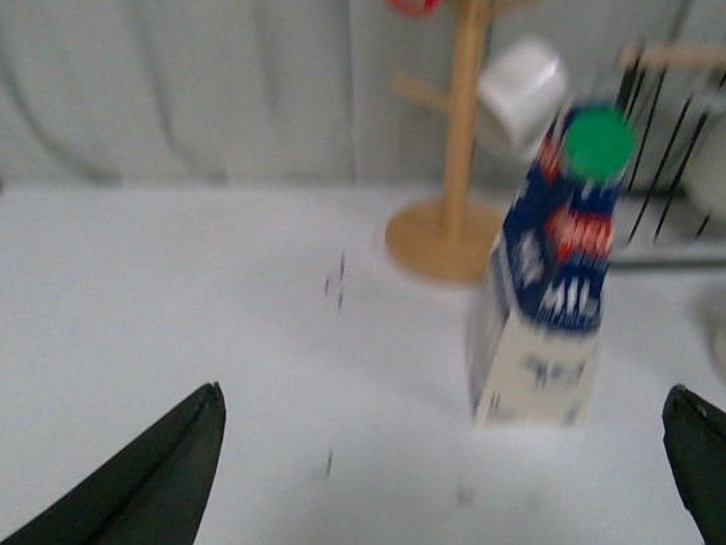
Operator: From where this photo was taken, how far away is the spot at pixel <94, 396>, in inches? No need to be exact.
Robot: About 15 inches.
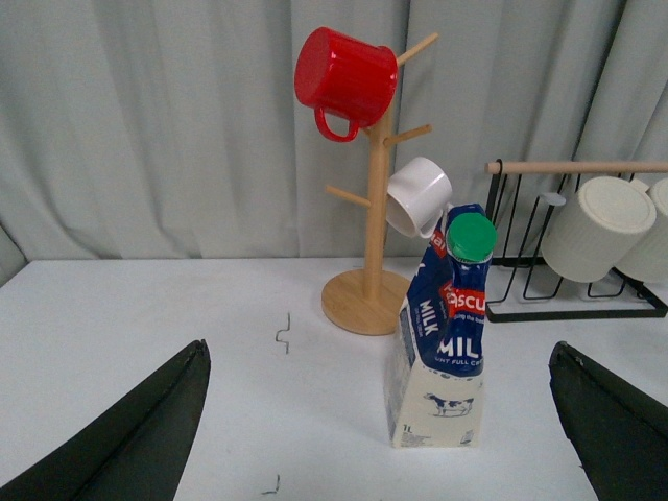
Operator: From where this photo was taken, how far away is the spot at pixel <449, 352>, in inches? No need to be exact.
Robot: About 11 inches.
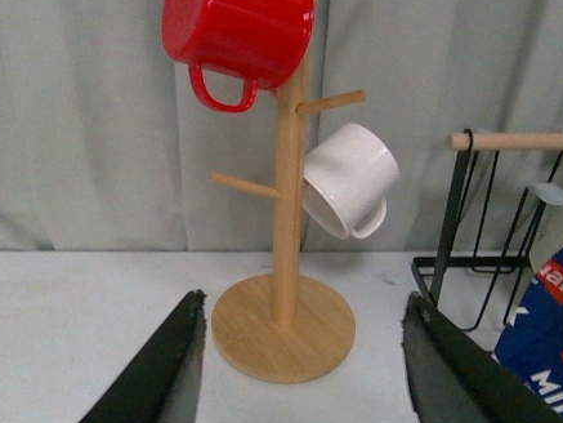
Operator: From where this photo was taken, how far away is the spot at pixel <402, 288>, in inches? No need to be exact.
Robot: About 20 inches.
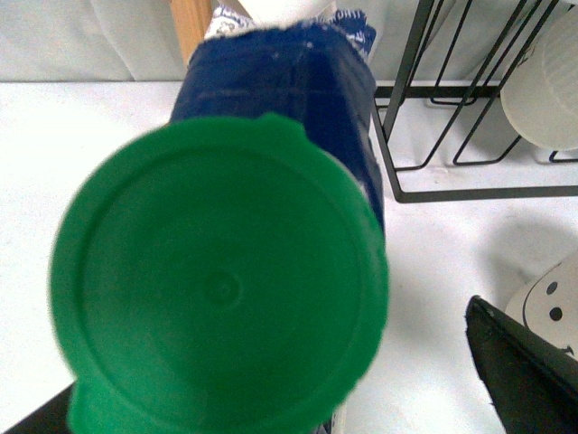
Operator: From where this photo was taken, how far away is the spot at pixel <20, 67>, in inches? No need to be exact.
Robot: About 13 inches.
